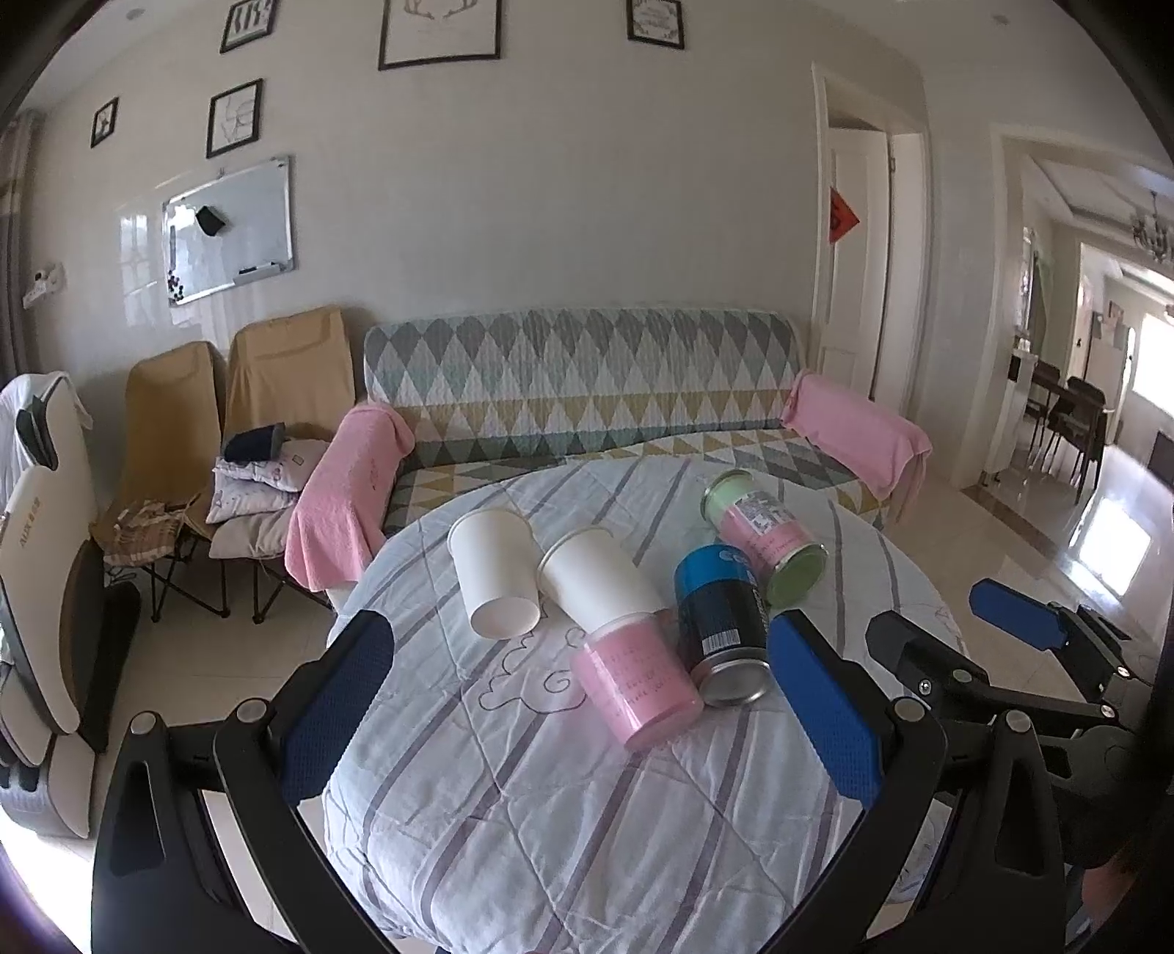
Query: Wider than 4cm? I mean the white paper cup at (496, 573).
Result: Yes.
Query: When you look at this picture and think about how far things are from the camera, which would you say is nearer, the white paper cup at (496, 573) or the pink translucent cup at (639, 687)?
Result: The pink translucent cup.
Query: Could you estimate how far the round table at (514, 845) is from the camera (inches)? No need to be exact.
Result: About 7in.
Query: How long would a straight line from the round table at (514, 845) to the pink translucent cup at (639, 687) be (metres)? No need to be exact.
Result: About 0.12m.
